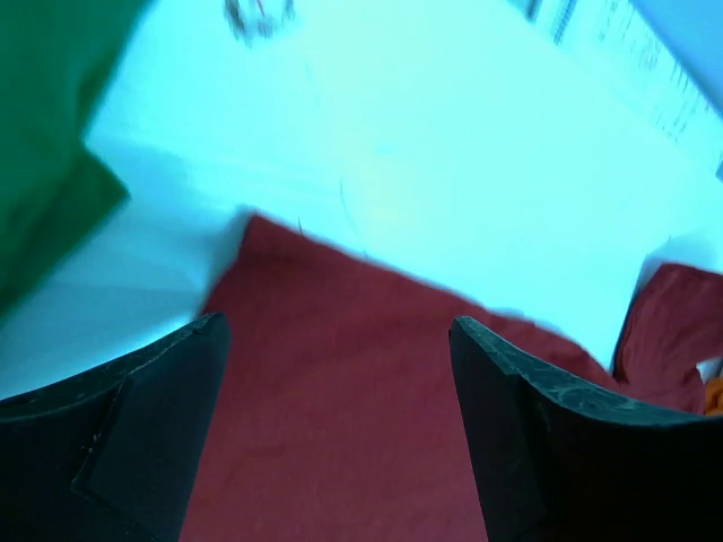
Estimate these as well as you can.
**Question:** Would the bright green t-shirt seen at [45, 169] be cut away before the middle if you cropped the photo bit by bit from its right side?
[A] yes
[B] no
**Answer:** [B] no

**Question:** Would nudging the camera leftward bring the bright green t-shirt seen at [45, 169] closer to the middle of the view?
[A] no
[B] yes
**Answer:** [B] yes

